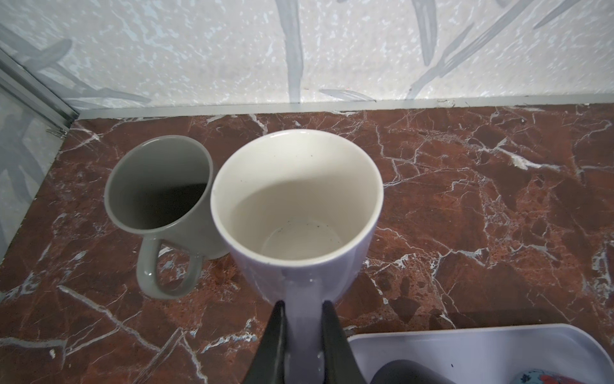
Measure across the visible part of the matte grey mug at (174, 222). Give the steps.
True span ≈ 12.6 cm
Edges: (140, 144), (199, 276)
Apparent span = sqrt((199 - 140)^2 + (276 - 144)^2) = 145 px
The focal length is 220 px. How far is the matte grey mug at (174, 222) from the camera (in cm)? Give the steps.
Distance from the camera = focal length * true span / apparent span = 220 * 12.6 / 145 = 19.1 cm
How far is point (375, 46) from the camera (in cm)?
30.7
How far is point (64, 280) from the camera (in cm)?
24.3
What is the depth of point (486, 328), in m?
0.23
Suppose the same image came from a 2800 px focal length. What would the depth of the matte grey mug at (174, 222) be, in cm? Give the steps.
Distance from the camera = focal length * true span / apparent span = 2800 * 12.6 / 145 = 243.3 cm
